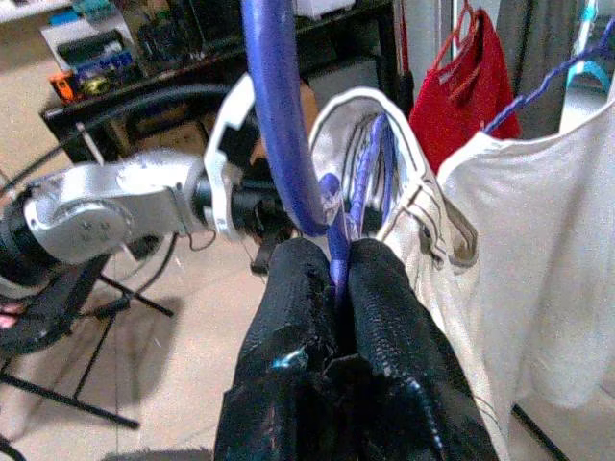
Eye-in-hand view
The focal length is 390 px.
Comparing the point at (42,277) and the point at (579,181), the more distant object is the point at (579,181).
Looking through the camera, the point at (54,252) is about 27.6 cm away.
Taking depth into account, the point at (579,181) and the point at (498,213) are 9.4 cm apart.
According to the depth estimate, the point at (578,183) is 40.7 cm from the camera.
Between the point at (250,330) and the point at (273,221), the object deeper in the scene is the point at (273,221).
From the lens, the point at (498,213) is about 40.4 cm away.
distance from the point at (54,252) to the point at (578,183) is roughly 49.2 cm
